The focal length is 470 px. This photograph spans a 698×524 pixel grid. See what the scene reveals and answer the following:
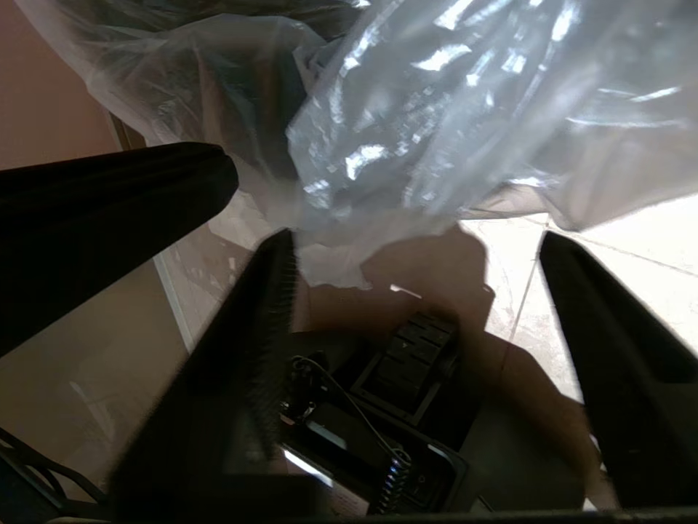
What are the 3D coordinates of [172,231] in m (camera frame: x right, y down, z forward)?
(-0.047, -0.008, 0.132)

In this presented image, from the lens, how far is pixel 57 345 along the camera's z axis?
0.827 metres

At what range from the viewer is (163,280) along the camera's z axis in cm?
97.5

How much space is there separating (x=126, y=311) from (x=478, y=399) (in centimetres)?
68.7

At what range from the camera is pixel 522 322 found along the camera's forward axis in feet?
1.698

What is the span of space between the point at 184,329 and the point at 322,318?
0.459m

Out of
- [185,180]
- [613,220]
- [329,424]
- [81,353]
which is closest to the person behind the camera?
[185,180]

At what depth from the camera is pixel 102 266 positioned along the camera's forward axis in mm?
121

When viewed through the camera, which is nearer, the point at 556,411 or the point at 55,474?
the point at 55,474

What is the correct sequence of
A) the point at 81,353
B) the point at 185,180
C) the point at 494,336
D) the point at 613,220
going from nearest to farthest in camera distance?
the point at 185,180 → the point at 613,220 → the point at 494,336 → the point at 81,353

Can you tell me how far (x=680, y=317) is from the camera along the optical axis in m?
0.406

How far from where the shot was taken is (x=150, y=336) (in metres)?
1.004

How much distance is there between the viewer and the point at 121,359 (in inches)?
37.70

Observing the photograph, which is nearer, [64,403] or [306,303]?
[306,303]

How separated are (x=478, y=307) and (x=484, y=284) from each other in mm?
38

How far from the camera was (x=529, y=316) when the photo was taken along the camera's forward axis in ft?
1.667

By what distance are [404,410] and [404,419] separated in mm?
15

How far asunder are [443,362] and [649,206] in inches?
10.36

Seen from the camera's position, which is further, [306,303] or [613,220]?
[306,303]

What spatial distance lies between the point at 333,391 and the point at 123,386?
68.6cm

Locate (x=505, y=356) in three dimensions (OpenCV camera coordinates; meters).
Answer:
(0.191, 0.115, 0.562)

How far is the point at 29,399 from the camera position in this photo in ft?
2.680

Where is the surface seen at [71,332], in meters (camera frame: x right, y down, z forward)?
(-0.470, 0.121, 0.840)
